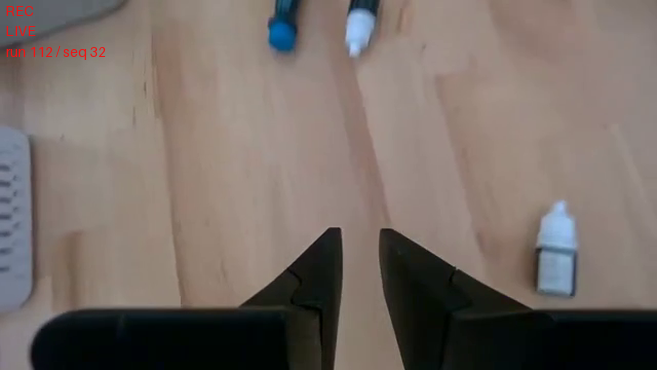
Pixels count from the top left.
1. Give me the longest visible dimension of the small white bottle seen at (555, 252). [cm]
approx. 4.9 centimeters
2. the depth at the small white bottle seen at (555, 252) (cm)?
approx. 16.8 centimeters
